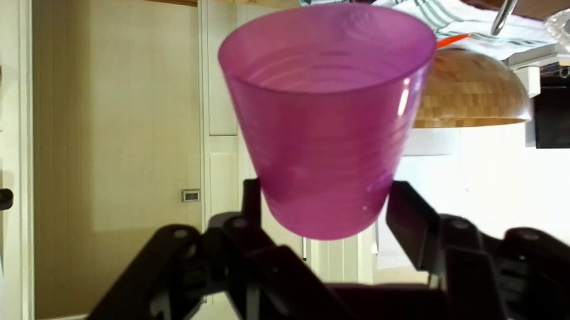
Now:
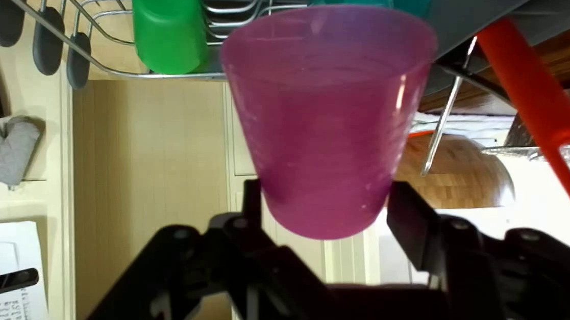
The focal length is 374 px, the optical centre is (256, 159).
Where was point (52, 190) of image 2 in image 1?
[9, 143]
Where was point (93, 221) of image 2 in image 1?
[51, 184]
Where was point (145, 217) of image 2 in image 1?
[109, 182]
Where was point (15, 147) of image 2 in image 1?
out of view
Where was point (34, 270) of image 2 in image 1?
[8, 191]
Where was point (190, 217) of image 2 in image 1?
[156, 184]
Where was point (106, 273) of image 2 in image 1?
[65, 240]
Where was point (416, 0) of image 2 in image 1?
out of view
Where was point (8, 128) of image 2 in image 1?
out of view
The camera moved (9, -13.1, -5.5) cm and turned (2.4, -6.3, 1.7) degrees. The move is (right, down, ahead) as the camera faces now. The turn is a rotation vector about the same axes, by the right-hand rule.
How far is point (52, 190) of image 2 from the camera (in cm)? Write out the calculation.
In image 1: (9, 143)
Lens distortion: small
With the camera's turn undone = (9, 143) rotated by (-2.4, 6.3, -1.7) degrees = (64, 165)
Shift in y = 165 - 190 = -25 px
Pixels from centre = 165 - 159 = 6 px
Depth = (focal length · move down - pixels from centre · move ahead) / shift = (374 · (-13.1) - 6 · (-5.5)) / (-25) = (-4899.4 - (-33)) / (-25) = -4866.4 / (-25) = 194.7 cm
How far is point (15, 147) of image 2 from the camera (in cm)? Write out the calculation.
In image 1: out of view, so can't triangulate
Depth by eye ≈ 185.1 cm
